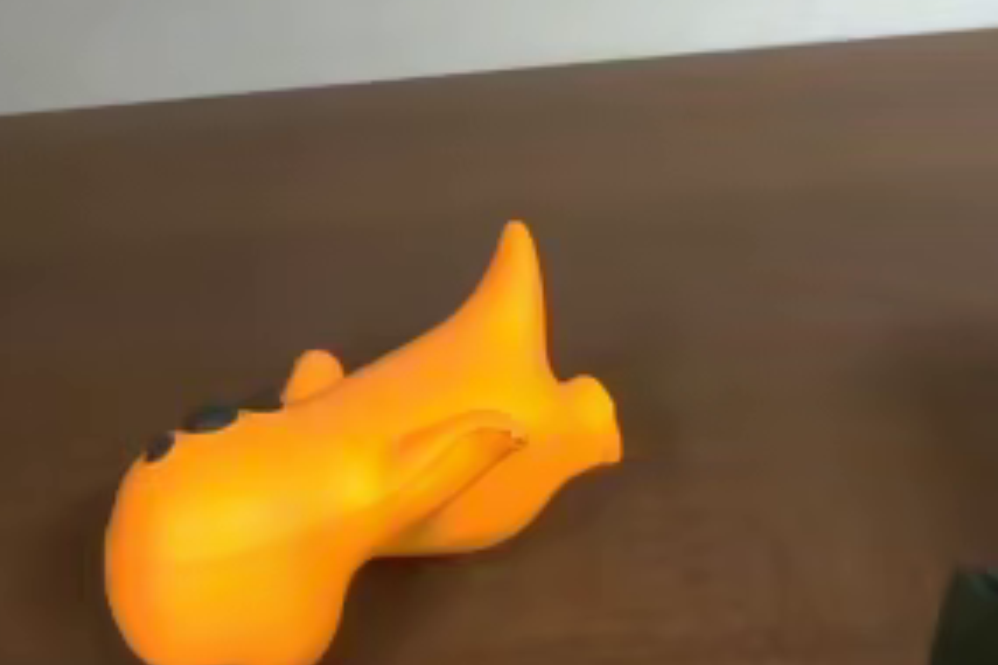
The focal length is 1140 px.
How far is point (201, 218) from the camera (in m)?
0.52
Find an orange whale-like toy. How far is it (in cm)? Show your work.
Pixel: (327, 512)
Opposite edges: (120, 628), (548, 360)
Size in pixels = sqrt((548 - 120)^2 + (628 - 360)^2) = 505 px
True size: about 12.9 cm
Distance from the camera = focal length * true size / size in pixels = 1140 * 12.9 / 505 = 29.1 cm
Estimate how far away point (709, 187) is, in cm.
48.7
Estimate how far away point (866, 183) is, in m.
0.47
